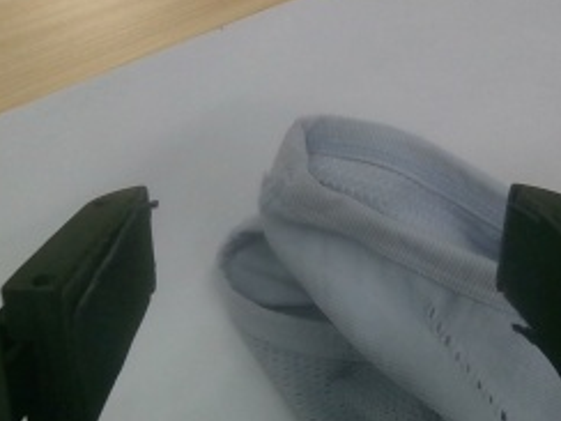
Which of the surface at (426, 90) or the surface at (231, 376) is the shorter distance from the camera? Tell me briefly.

That would be the surface at (231, 376).

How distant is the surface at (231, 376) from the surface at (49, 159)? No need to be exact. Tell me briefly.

Looks like 12 centimeters.

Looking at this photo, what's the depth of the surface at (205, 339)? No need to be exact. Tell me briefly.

Around 20 centimeters.

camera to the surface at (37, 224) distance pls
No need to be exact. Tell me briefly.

Close to 21 centimeters.

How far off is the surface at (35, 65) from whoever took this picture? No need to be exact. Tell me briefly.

About 26 centimeters from the camera.

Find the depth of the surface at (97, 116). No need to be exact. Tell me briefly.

Around 23 centimeters.

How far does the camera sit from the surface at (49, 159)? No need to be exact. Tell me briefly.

22 centimeters or so.

